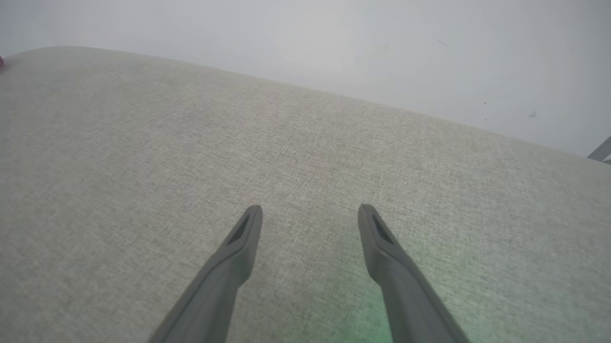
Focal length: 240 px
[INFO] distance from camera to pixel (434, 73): 340 mm
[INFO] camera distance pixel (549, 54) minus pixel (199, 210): 134 mm
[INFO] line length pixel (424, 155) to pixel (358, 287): 116 mm
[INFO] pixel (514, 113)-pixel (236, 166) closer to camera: Pixel (236, 166)
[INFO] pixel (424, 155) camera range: 179 mm
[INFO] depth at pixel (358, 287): 112 mm
